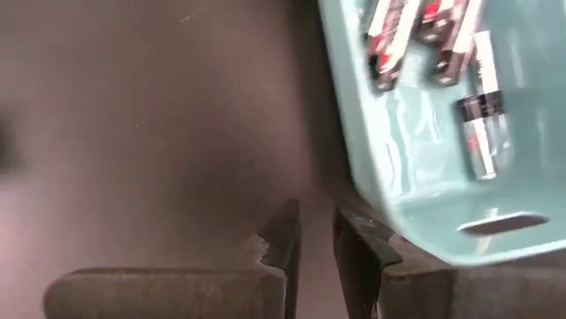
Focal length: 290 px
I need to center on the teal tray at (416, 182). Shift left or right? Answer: right
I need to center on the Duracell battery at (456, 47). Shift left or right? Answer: right
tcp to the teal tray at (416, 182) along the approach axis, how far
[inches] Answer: ~1.4 inches
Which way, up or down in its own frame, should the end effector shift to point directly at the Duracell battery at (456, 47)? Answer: up
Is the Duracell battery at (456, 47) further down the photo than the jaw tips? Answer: no
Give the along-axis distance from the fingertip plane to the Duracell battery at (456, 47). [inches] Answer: ~2.2 inches
